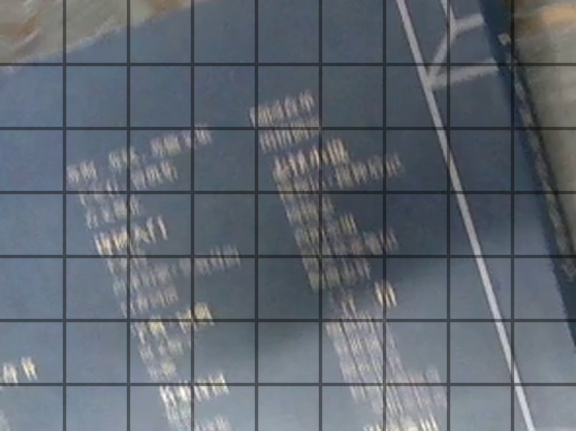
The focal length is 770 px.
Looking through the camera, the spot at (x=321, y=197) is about 10.0 centimeters away.
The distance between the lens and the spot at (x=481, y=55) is 8.7 centimeters.
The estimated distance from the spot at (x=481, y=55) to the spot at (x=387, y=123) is 1.4 centimeters.
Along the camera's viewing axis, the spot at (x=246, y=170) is 10.3 centimeters out.
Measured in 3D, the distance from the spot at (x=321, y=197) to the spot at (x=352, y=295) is 1.4 centimeters.
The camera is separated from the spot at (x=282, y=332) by 10.7 centimeters.
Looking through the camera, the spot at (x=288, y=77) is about 9.8 centimeters away.
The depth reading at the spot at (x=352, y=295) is 10.2 centimeters.
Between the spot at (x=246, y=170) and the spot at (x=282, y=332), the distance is 2.3 centimeters.
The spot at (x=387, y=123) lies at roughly 9.4 centimeters from the camera.
